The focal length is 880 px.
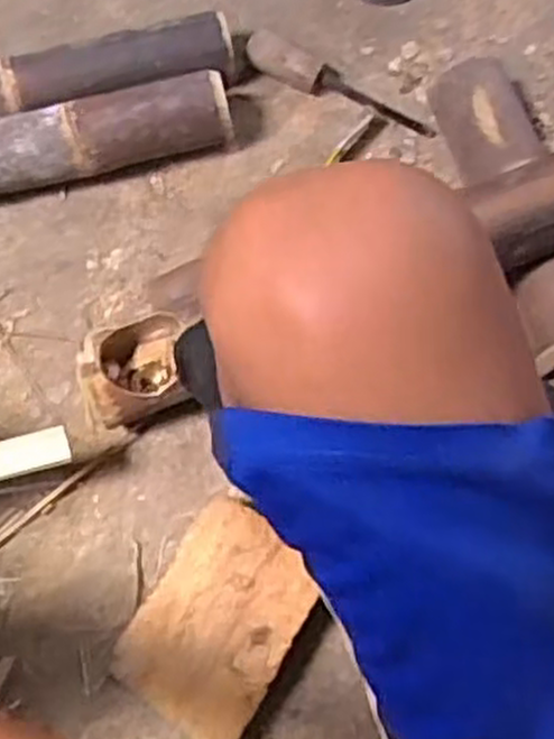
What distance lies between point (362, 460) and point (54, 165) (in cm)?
60.2

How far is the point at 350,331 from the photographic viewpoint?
0.300 meters

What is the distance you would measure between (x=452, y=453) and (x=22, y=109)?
0.669 m

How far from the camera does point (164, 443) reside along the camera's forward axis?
0.786 meters

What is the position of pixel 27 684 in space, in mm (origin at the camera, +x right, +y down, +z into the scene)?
(-199, 245, 715)

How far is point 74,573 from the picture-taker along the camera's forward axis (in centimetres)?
75.2

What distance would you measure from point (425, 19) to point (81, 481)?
59.8 centimetres

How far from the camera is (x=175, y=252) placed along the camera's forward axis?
83.6cm

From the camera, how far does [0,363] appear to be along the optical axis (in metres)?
0.805

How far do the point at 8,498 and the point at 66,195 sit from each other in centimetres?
29.6

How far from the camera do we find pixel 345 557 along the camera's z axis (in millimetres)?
345

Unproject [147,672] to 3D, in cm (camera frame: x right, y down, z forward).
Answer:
(-10.0, 22.6, 69.1)

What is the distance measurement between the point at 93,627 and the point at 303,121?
51.7 centimetres

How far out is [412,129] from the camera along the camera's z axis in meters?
0.884

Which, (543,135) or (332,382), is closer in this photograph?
(332,382)

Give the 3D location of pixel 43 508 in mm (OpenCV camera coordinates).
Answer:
(-203, 117, 766)

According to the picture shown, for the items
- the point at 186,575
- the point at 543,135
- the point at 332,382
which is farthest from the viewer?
the point at 543,135

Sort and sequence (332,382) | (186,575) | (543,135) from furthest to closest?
1. (543,135)
2. (186,575)
3. (332,382)

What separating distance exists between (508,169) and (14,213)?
47.1 centimetres

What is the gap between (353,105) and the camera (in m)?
0.887

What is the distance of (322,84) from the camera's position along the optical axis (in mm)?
888

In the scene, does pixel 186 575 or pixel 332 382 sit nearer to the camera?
pixel 332 382
